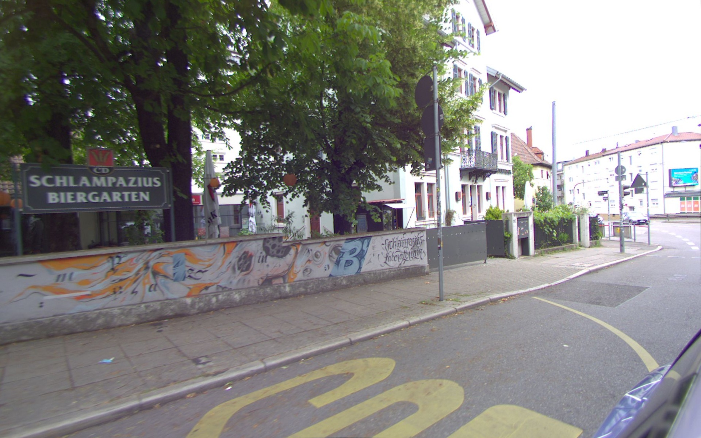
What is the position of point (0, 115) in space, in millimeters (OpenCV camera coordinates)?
(-5818, -1609, 6098)

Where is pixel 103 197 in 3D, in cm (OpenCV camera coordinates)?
(-353, -25, 528)

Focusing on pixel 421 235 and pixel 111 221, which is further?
pixel 111 221

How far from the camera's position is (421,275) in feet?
30.3

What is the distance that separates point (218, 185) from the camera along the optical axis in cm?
923

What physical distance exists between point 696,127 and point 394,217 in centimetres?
7618

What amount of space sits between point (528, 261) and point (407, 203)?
5.37 metres

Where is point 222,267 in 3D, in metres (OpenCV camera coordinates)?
(-2.09, 0.86, 6.16)

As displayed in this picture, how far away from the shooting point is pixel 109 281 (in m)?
5.12

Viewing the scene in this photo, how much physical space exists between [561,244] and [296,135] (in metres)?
13.4

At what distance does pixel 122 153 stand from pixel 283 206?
42.3ft

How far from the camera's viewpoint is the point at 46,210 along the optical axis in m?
4.90

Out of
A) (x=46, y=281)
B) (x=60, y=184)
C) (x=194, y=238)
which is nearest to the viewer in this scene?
(x=46, y=281)

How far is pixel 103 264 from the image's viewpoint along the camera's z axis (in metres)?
5.07

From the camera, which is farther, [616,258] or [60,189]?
[616,258]

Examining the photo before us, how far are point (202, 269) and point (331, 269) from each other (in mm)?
2645

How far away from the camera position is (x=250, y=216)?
20149mm

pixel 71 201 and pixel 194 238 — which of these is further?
pixel 194 238

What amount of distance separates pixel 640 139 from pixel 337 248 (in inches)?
3380

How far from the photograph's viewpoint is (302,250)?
7.16m

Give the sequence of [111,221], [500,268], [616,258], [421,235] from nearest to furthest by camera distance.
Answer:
[421,235] < [500,268] < [616,258] < [111,221]

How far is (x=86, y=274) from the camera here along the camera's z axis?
16.2ft

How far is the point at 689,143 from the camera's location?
58403mm
